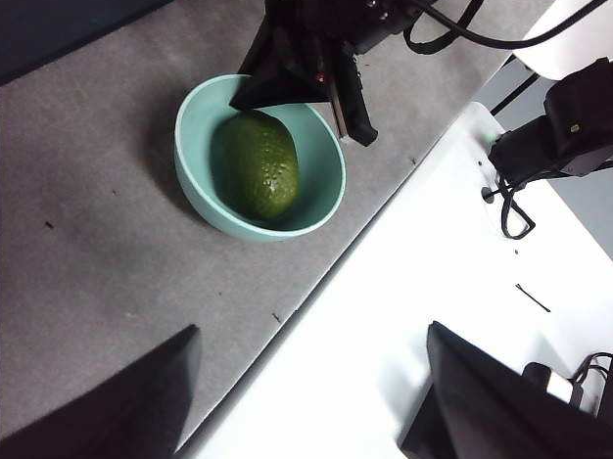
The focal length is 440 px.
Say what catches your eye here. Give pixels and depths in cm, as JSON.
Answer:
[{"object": "dark green avocado", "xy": [258, 164], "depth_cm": 29.4}, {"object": "teal bowl", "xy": [190, 178], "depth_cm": 26.9}]

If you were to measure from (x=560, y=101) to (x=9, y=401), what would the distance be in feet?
1.530

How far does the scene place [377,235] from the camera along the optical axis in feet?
1.299

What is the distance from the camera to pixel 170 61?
0.341 m

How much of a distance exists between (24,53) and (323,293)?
262 mm

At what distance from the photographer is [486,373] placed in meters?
0.090

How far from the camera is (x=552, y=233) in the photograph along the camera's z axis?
52.4cm

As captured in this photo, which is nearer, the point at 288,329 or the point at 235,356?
the point at 235,356

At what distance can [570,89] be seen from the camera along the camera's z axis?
388mm

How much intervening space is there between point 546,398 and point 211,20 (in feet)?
1.228

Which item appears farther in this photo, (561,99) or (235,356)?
(561,99)

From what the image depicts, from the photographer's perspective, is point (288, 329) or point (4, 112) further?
point (288, 329)

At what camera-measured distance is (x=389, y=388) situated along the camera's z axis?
1.174 feet

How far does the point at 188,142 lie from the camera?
11.71 inches

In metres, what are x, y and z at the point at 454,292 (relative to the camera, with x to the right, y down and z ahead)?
(0.141, 0.060, 0.422)

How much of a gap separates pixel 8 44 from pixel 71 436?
0.302 m

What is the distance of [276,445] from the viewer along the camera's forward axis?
30.2 centimetres

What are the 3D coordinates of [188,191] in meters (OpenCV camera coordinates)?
(-0.075, -0.024, 0.285)
